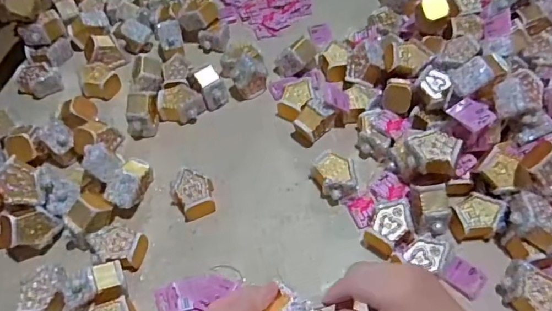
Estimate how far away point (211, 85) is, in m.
0.829
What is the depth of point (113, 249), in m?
0.664
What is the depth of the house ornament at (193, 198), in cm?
73.7
